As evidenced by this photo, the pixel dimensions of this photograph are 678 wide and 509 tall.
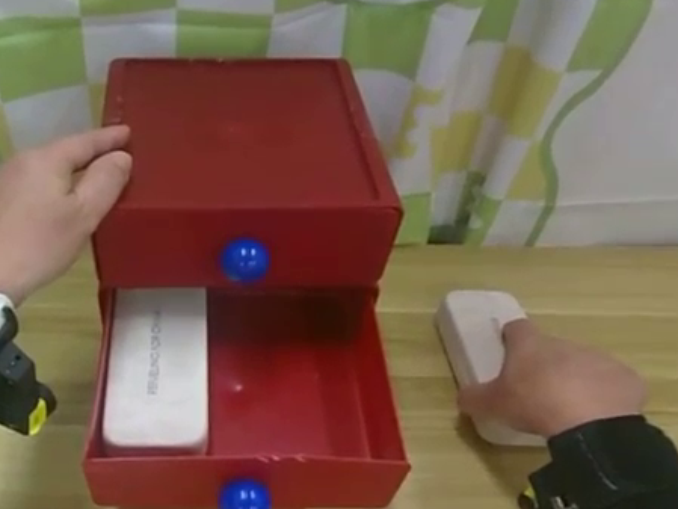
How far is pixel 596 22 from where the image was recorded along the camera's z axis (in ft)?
2.065

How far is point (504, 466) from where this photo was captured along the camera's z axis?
1.908 ft

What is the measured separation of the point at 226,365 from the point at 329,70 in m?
0.258

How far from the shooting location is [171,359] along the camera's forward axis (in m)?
0.474

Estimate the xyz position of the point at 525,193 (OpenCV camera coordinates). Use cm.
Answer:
(16.9, -6.1, 75.0)

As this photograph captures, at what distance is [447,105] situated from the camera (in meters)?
0.691

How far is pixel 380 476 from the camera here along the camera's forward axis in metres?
0.429

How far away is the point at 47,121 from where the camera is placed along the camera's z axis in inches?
23.29

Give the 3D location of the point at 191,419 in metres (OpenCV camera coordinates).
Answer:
(-0.090, 0.113, 0.443)

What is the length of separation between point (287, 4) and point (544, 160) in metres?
0.283

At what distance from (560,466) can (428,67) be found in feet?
1.155

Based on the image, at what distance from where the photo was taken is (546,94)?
0.667m

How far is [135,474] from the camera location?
0.399 metres

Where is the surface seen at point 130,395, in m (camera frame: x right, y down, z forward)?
(-0.131, 0.099, 0.449)

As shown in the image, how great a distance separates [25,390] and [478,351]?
0.380 meters

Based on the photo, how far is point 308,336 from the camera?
1.867 ft
